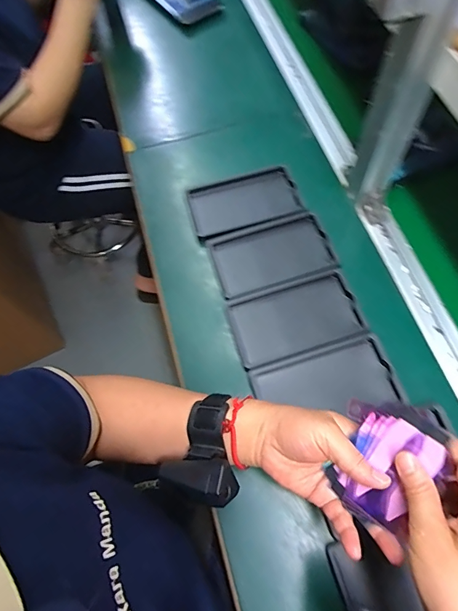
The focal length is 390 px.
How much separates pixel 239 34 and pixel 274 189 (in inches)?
14.42

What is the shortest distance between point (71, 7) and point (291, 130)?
0.426 metres

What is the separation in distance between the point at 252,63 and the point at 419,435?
65.9 cm

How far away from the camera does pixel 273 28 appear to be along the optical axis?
2.353ft

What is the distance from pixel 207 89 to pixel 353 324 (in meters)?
0.495

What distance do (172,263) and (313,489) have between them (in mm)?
327

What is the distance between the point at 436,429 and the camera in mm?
290

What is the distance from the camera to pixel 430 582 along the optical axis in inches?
9.42

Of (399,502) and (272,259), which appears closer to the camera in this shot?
(399,502)

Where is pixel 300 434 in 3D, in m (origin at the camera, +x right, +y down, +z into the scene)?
(0.057, 0.104, 0.314)

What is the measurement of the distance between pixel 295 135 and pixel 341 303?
295 millimetres

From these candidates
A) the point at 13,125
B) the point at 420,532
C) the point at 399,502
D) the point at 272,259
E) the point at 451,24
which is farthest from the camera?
the point at 13,125

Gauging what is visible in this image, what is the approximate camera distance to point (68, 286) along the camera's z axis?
1.292m

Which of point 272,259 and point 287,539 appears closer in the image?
point 287,539

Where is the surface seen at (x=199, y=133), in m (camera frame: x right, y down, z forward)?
(-0.047, -0.278, 0.628)

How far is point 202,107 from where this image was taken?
65.9 cm

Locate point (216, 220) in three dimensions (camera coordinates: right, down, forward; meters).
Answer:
(-0.017, -0.119, 0.545)

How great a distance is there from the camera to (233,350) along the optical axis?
1.545 feet

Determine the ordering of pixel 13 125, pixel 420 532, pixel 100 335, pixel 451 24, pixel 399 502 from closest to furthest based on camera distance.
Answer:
pixel 420 532 < pixel 399 502 < pixel 451 24 < pixel 13 125 < pixel 100 335

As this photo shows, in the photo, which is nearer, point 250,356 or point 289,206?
point 250,356

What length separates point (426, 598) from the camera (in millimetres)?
239

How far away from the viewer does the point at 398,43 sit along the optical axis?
0.370 m

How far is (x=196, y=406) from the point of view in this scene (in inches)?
14.50
